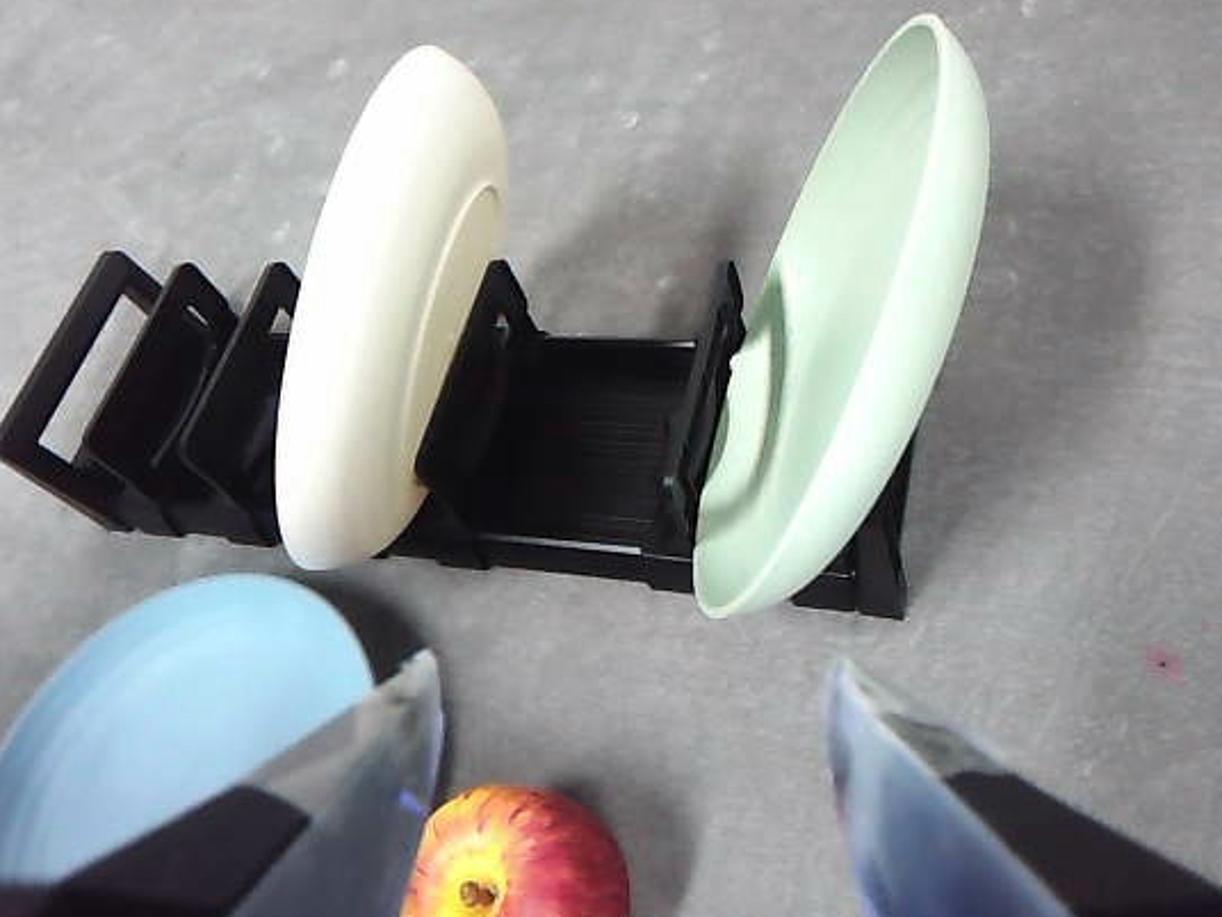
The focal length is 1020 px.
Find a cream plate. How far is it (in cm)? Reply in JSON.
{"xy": [390, 302], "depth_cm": 31.1}
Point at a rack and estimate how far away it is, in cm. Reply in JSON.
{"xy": [573, 439], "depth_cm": 46.4}
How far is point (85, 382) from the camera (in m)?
0.589
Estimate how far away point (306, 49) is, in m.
0.694
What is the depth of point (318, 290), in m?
0.295
